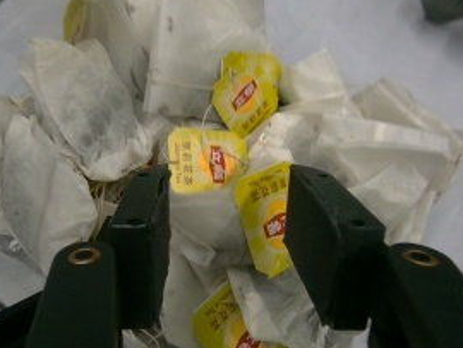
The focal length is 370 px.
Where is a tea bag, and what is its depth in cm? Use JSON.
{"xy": [206, 220], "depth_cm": 11.2}
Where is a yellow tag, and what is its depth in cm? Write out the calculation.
Location: (263, 216)
Edge pixels: (261, 170), (263, 273)
Size in the image = √((263 - 261)² + (273 - 170)²) = 103 px
Actual size ≈ 3.2 cm
Distance = focal length · actual size / size in the image = 370 · 3.2 / 103 = 11.5 cm
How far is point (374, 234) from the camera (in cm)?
6.9
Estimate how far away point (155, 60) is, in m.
0.131
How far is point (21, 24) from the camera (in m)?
0.222
